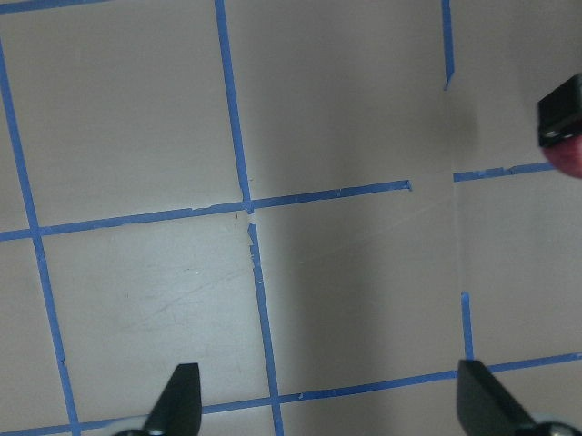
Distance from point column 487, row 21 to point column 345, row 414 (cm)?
48.2
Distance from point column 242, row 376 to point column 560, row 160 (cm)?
39.9
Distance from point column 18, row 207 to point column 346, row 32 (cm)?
40.8
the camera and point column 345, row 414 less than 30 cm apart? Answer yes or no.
No
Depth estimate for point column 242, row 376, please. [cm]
50.1
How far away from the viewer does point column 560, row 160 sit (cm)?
35.1
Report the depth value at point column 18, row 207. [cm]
46.5
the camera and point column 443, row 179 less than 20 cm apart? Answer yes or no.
No
